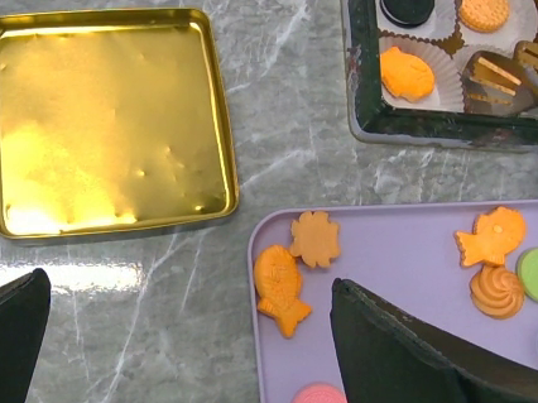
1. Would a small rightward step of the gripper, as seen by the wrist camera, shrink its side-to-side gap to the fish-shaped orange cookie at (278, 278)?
yes
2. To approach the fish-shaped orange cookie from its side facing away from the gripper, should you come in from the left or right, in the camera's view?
right
